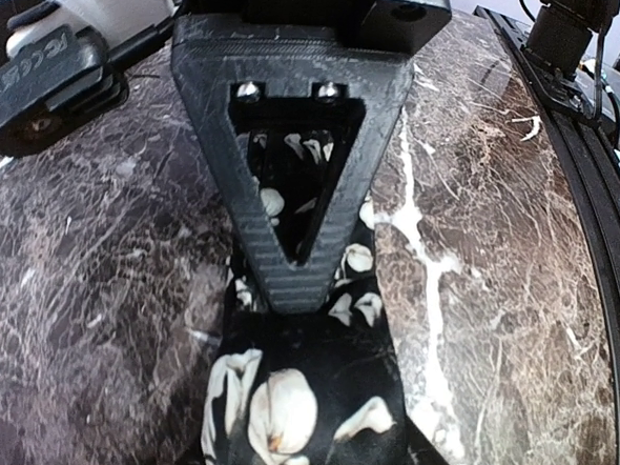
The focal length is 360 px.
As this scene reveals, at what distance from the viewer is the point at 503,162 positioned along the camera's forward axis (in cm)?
19.3

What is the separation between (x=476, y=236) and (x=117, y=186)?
16.7 cm

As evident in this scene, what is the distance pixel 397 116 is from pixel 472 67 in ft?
0.805

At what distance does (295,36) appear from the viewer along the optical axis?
0.272 feet

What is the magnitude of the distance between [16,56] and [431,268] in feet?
0.554

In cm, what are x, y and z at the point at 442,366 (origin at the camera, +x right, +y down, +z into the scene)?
(4.7, 4.7, 11.6)

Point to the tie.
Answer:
[298,407]

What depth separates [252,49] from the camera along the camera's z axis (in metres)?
0.081

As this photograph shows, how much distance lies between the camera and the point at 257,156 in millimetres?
155

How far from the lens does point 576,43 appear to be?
252 millimetres

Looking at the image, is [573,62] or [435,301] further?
[573,62]

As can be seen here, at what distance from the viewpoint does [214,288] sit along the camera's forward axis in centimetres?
12.5

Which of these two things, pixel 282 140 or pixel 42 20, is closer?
pixel 42 20

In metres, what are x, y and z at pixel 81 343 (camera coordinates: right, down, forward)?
(-0.079, 0.039, 0.104)

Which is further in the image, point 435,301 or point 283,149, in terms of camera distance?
point 283,149

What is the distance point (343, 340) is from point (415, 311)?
0.170 ft

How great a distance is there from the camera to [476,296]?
5.33 inches

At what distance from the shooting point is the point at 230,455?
2.55 inches
